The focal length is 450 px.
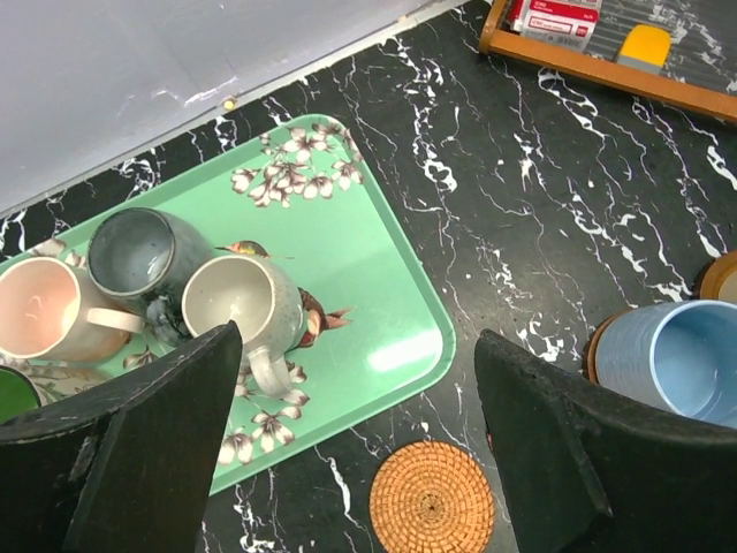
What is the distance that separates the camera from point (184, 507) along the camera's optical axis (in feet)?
0.345

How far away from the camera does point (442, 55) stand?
1.638 feet

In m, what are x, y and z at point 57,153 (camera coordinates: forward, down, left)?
(0.495, -0.139, 0.336)

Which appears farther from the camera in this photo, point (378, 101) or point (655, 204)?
point (378, 101)

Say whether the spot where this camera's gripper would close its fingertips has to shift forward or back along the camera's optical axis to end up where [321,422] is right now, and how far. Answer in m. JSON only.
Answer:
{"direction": "forward", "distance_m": 0.268}

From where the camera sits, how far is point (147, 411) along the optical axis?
8.7 cm

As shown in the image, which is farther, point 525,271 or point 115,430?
point 525,271

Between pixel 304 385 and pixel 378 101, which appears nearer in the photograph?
pixel 304 385

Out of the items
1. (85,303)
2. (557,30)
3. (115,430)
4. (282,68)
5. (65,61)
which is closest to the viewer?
(115,430)

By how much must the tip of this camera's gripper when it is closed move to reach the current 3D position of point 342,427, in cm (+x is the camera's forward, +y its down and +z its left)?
(25.1, 11.3, 1.4)

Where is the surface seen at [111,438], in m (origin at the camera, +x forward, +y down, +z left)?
(0.075, 0.026, 0.041)

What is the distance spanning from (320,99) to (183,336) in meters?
0.296

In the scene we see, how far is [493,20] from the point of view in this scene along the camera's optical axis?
1.498ft

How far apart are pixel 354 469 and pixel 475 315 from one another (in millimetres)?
181

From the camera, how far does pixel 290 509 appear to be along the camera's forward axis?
0.406 meters

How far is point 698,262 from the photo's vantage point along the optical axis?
0.418 metres

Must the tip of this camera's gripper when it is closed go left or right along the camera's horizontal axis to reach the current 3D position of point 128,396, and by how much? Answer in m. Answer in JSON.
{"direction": "left", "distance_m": 0.043}

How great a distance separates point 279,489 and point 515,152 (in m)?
0.401

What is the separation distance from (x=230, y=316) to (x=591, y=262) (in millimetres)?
348

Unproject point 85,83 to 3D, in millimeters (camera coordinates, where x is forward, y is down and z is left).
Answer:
(441, -194, 271)

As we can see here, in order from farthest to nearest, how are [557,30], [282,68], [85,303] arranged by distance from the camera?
[282,68]
[557,30]
[85,303]

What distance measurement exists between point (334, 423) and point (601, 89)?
435mm

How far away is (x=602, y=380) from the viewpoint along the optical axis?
1.252ft

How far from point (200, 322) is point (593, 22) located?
473 mm

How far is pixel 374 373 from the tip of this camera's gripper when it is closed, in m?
0.282

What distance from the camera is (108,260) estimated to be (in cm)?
39.4

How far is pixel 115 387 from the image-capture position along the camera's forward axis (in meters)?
0.092
